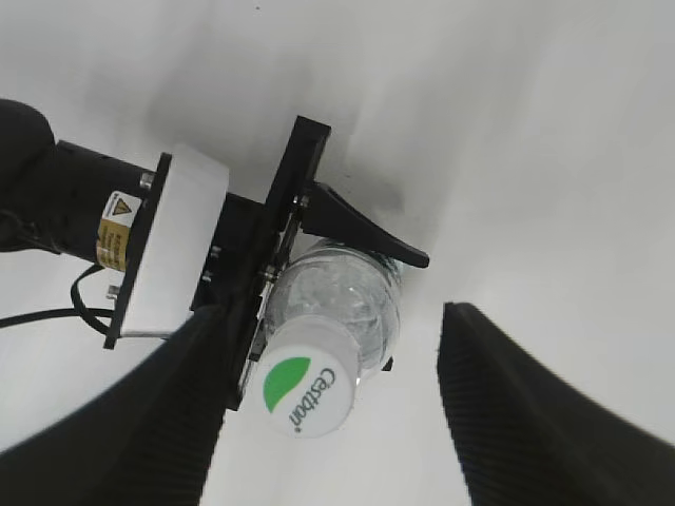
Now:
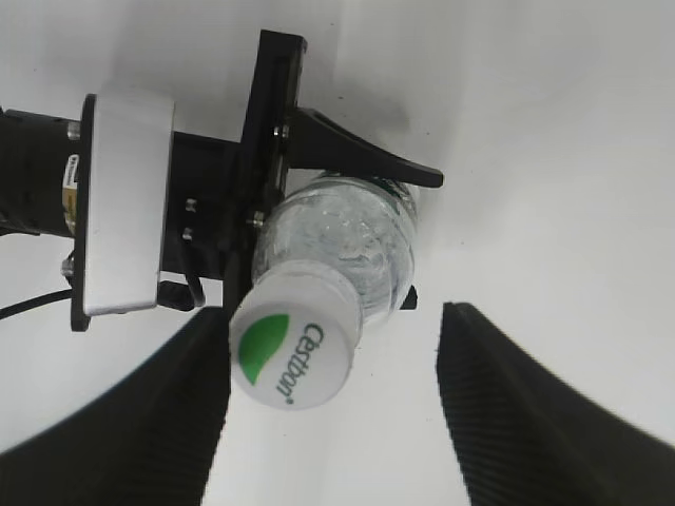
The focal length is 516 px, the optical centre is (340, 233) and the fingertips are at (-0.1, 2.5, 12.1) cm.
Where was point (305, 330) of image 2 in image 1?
[321, 372]
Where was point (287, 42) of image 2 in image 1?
[317, 129]
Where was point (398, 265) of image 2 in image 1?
[390, 329]
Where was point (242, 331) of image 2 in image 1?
[270, 367]
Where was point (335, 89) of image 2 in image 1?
[345, 168]
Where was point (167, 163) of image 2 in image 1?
[217, 220]
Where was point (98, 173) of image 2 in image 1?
[161, 219]
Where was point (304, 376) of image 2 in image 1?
[313, 410]
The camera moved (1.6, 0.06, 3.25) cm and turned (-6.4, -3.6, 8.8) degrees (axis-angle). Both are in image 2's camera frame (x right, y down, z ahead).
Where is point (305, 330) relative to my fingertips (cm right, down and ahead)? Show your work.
Match in image 1: (321, 372)
Lens distortion: small
Corrected for the turn = (321, 372) rotated by (6.4, 3.6, -8.8) degrees = (370, 311)
Disparity in x = 370 − 305 = 65 px
Pixels from centre = 370 − 340 = 30 px
Depth = (focal length × move right − pixels from centre × move ahead) ÷ disparity = (516 × 1.6 − 30 × 3.25) ÷ 65 = (825.6 − 97.5) ÷ 65 = 728.1 ÷ 65 = 11.2 cm
Right of the camera = (x − centre x) × depth ÷ focal length = (305 − 340) × 11.2 ÷ 516 = -0.8 cm
Down from the camera = (y − centre y) × depth ÷ focal length = (330 − 233) × 11.2 ÷ 516 = 2.1 cm
Offset = (right, down, depth) − fingertips = (-0.8, 2.1, 11.2) − (-0.1, 2.5, 12.1) = (-0.7, -0.4, -0.9) cm
If I closed now, would that point be between the fingertips? yes
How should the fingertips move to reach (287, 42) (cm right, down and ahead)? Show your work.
Match in image 1: (317, 129)
Lens distortion: small
Corrected for the turn = (317, 129) rotated by (6.4, 3.6, -8.8) degrees = (329, 70)
Disparity in x = 329 − 287 = 42 px
Pixels from centre = 329 − 340 = -11 px
Depth = (focal length × move right − pixels from centre × move ahead) ÷ disparity = (516 × 1.6 − (-11) × 3.25) ÷ 42 = (825.6 − (-35.75)) ÷ 42 = 861.35 ÷ 42 = 20.5 cm
Right of the camera = (x − centre x) × depth ÷ focal length = (287 − 340) × 20.5 ÷ 516 = -2.1 cm
Down from the camera = (y − centre y) × depth ÷ focal length = (42 − 233) × 20.5 ÷ 516 = -7.6 cm
Offset = (right, down, depth) − fingertips = (-2.1, -7.6, 20.5) − (-0.1, 2.5, 12.1) = (-2.0, -10.1, 8.4) cm
If I closed now, would that point be between the fingertips? no
